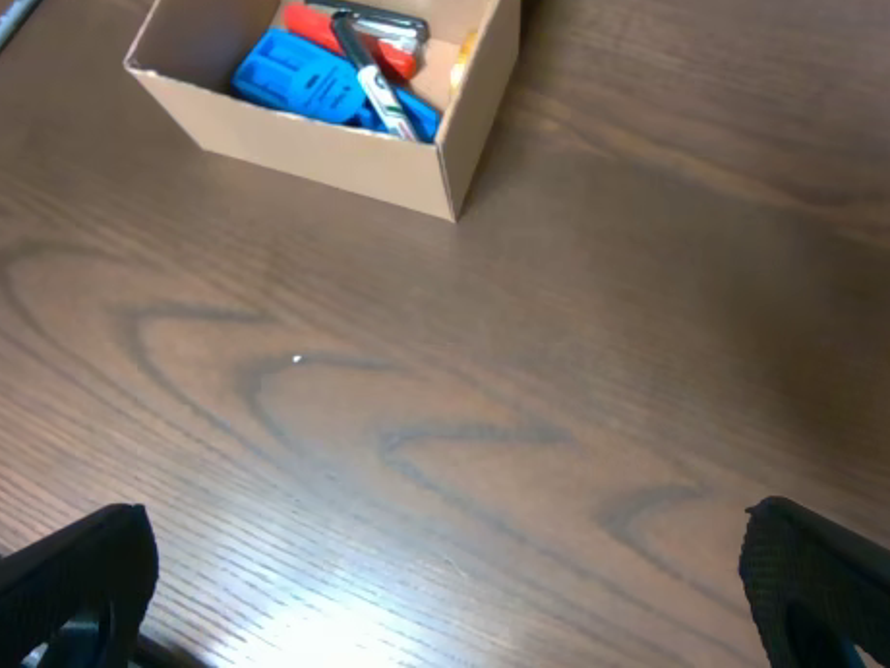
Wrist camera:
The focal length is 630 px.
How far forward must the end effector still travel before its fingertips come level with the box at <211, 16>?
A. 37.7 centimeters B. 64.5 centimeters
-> A.
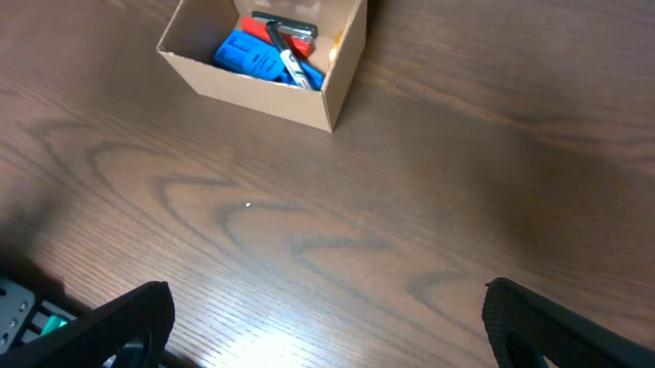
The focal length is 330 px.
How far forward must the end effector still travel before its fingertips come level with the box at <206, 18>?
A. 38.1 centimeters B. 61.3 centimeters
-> A.
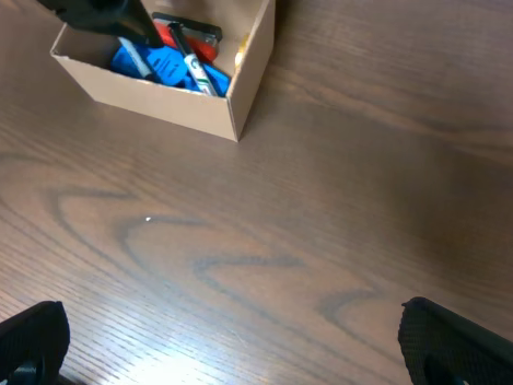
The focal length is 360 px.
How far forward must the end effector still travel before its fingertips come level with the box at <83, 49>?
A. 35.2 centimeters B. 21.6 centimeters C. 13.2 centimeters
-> A.
